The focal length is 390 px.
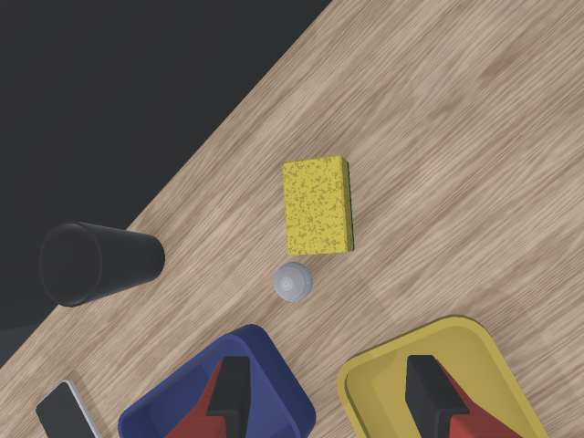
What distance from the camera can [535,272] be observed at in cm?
34.3

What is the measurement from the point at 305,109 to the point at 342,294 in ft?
0.651

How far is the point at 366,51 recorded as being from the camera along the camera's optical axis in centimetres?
40.2

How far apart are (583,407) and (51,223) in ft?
2.919

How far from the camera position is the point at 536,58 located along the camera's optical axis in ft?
1.145

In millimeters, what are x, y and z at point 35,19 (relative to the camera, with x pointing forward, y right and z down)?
(493, -321, -249)

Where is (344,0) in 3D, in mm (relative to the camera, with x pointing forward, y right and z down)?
(413, 55, -229)

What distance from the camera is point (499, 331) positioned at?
0.350 m

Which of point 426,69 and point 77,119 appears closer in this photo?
point 426,69

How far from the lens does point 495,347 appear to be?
339 mm

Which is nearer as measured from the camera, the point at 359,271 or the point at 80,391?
the point at 359,271

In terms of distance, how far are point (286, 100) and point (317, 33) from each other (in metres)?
0.077

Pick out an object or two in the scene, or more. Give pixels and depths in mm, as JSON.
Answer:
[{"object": "tray", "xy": [460, 353], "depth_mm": 358}, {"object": "ball", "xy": [293, 281], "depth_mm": 379}, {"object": "cup", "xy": [81, 262], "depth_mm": 442}, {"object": "sponge", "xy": [318, 205], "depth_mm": 377}]

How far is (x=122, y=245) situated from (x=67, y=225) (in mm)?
57

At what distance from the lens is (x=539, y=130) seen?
1.134 feet

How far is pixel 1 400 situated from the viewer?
0.568 meters

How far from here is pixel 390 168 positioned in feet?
1.277

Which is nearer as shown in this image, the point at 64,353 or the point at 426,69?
the point at 426,69
